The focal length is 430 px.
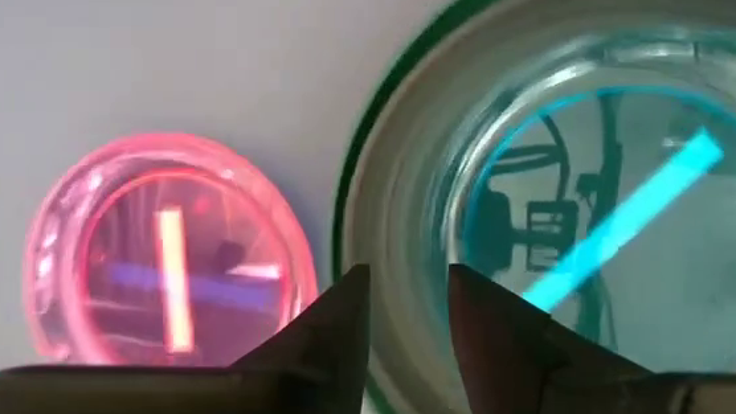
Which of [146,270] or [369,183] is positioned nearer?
[369,183]

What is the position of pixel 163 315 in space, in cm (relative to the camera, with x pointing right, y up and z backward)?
(-11.1, -5.9, -23.1)

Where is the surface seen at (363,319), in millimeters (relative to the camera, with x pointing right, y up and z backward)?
(-1, -21, -81)

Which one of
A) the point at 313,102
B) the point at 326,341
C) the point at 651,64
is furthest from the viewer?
the point at 313,102

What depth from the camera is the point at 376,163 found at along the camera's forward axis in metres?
0.19

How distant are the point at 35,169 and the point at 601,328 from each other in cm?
30.2

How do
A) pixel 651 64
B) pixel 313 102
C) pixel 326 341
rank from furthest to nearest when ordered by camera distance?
pixel 313 102 → pixel 651 64 → pixel 326 341

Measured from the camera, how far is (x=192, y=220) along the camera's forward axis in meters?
0.22

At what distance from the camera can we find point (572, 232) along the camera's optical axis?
18.1 cm

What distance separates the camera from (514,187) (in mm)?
185

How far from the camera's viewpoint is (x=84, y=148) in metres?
0.23

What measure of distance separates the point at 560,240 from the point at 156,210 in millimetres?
198

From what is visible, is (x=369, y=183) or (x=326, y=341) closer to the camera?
(x=326, y=341)

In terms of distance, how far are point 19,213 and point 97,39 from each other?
0.11 metres

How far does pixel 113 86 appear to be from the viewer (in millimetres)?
225

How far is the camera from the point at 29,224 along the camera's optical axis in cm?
24.5

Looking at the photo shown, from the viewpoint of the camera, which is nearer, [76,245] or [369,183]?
[369,183]

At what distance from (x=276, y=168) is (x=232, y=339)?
0.09 metres

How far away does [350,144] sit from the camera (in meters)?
0.20

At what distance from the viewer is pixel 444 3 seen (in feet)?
0.62

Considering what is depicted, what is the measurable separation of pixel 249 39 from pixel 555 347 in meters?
0.19

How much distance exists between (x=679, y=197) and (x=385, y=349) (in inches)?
5.45

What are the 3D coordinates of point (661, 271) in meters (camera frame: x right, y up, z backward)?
(0.121, -0.027, -0.175)
